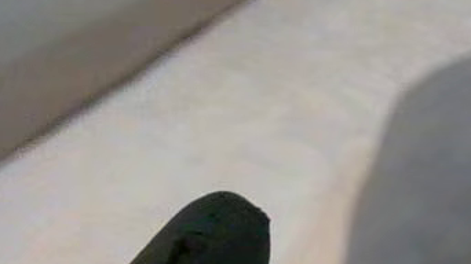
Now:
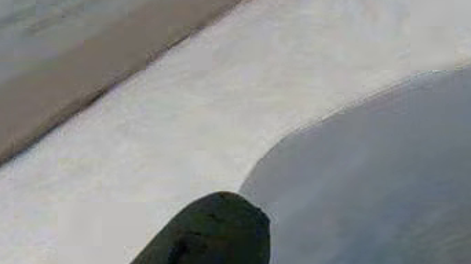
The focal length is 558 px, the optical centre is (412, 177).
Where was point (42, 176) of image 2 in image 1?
[154, 104]
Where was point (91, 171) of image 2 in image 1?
[203, 101]
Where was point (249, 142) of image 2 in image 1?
[362, 82]
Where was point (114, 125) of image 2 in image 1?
[221, 59]
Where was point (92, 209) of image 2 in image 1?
[208, 138]
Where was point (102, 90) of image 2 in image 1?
[205, 23]
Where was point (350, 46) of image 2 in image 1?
out of view
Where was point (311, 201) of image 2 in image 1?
out of view
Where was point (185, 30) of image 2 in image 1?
out of view
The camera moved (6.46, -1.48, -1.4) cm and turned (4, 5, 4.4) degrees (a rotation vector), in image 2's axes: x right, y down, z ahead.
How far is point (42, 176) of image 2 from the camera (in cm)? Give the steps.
In image 1: (154, 104)
Lens distortion: too large to triangulate
Estimated depth ≈ 62.0 cm
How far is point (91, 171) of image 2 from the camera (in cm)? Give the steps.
In image 1: (203, 101)
Lens distortion: small
Without the rotation = (203, 101) rotated by (-4, -5, -4.4) degrees = (143, 157)
Disparity in x = 143 − 91 = 52 px
Pixels from centre = 143 − 412 = -269 px
Depth = (focal length × move right − pixels from centre × move ahead) / disparity = (558 × 6.46 − (-269) × (-1.4)) / 52 = (3604.68 − 376.6) / 52 = 3228.08 / 52 = 62.1 cm
